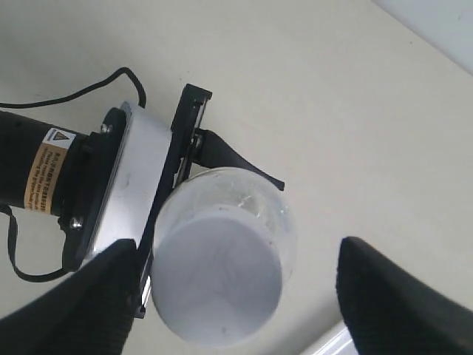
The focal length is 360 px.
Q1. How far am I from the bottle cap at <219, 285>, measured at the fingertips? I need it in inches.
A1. around 0.6 inches

